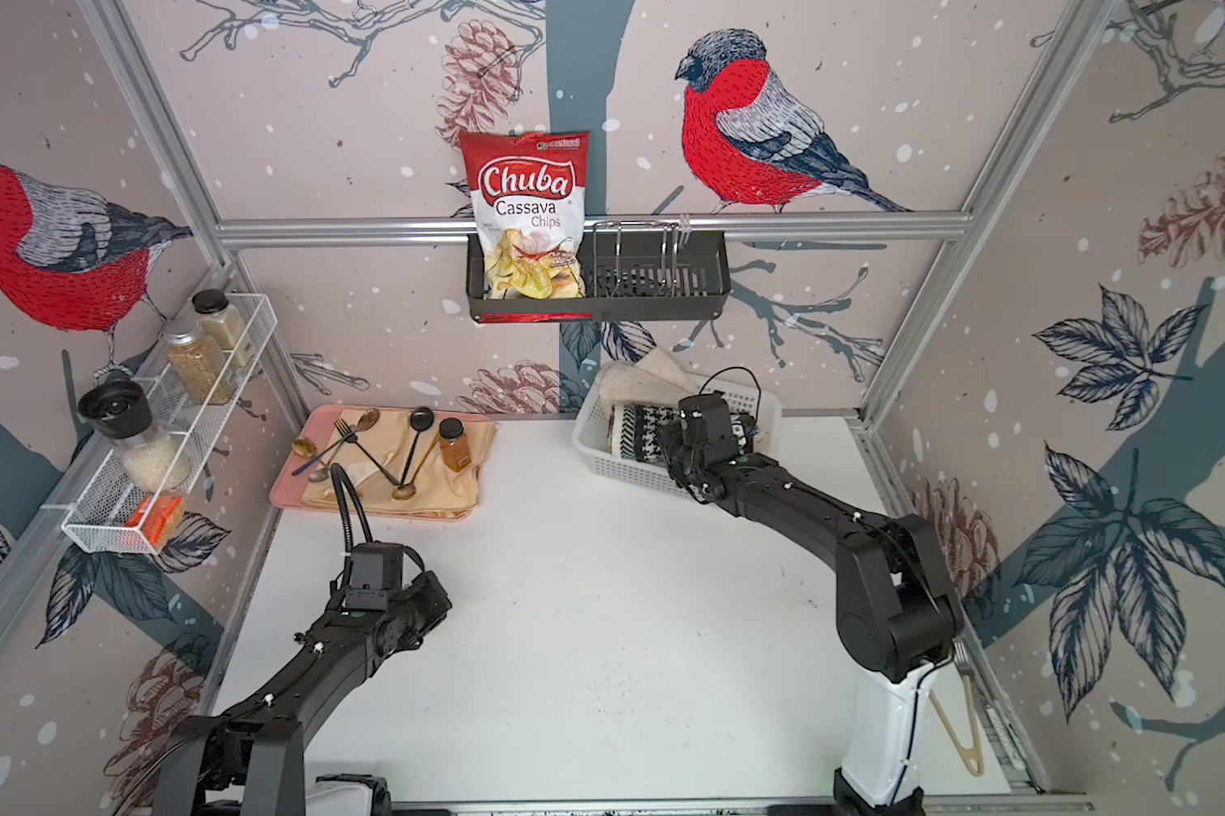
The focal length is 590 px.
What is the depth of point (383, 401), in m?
1.243
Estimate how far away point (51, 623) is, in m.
0.666
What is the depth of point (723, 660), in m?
0.927
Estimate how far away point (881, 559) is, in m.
0.532
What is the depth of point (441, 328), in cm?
113.3
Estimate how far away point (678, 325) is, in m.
1.149
